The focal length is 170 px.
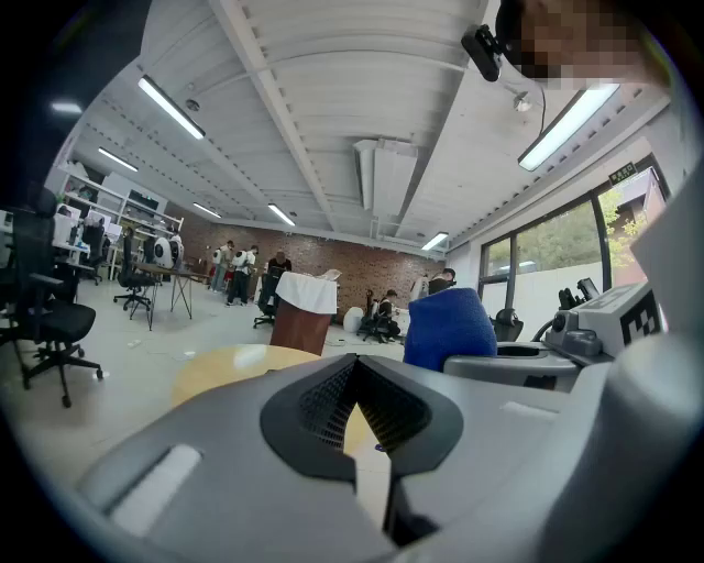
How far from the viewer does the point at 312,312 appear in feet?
3.70

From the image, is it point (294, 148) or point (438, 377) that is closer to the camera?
point (438, 377)

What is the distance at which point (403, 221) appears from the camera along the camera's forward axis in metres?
3.30

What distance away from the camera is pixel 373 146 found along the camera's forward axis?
5.218 ft

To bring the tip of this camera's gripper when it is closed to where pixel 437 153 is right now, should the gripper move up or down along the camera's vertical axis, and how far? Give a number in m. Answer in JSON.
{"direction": "up", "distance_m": 1.442}

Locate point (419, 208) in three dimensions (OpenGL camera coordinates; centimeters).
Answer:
(124.0, 129.3, -292.0)

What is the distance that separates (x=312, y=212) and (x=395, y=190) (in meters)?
2.49

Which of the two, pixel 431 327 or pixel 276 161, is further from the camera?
pixel 276 161

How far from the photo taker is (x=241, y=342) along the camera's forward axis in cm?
198.9

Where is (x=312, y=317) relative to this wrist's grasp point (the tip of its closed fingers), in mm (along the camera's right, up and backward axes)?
(-301, -237, -1022)

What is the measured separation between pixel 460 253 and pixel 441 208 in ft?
5.04

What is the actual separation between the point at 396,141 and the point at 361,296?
3564mm

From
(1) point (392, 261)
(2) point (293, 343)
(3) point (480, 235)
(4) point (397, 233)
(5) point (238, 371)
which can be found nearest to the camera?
(5) point (238, 371)

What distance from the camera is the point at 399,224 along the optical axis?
3.44m

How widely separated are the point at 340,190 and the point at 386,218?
43.18 inches

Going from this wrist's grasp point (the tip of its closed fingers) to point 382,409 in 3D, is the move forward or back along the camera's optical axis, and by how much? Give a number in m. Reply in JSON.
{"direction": "back", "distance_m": 0.032}

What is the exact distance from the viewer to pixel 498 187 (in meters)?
1.75

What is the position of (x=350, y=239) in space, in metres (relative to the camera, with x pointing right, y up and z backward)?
(-0.118, 1.058, -4.669)

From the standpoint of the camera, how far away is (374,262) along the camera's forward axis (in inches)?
179.49

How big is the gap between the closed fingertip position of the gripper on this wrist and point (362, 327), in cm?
383.5

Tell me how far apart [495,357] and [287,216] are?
174.53 inches

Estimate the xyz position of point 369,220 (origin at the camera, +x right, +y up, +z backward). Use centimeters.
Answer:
(33.8, 129.8, -374.5)

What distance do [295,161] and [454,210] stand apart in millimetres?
2876

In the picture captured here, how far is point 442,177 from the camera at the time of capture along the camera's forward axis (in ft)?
6.56

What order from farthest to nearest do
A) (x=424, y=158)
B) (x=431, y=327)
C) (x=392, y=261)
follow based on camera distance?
(x=392, y=261), (x=424, y=158), (x=431, y=327)

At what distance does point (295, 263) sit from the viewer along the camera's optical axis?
4.70m

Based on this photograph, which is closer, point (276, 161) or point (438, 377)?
point (438, 377)
